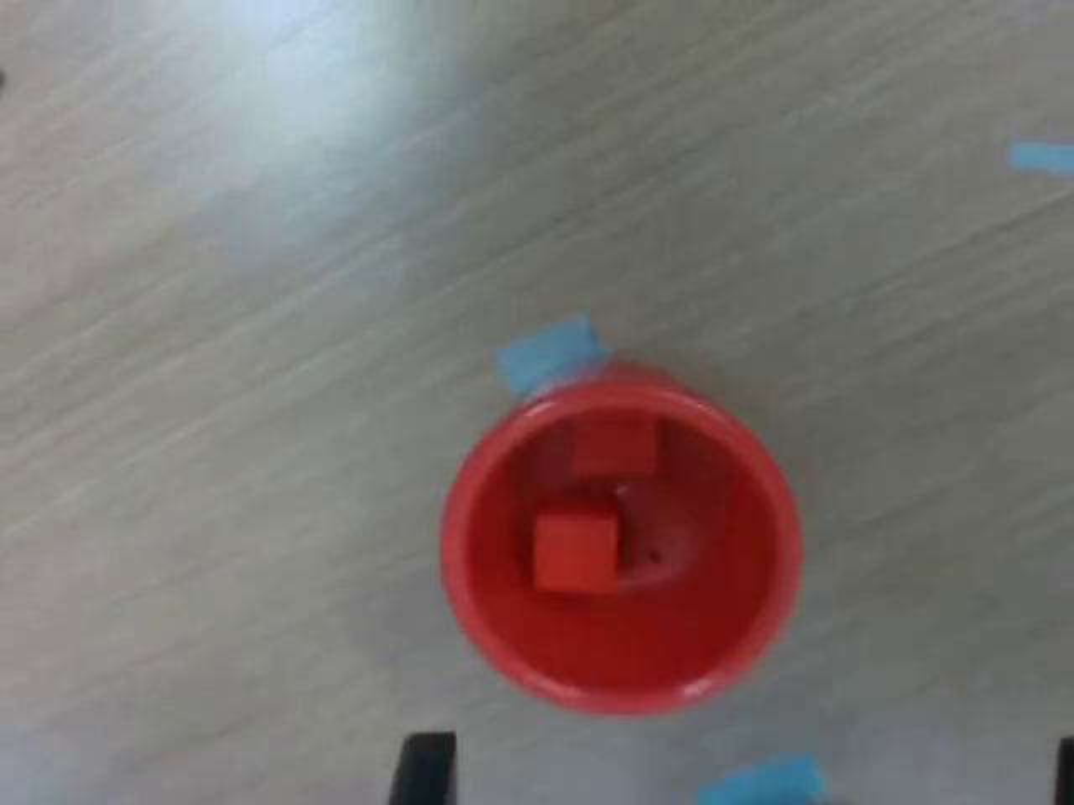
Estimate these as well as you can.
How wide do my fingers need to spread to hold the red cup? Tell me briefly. Around 9.3 cm, I'd say.
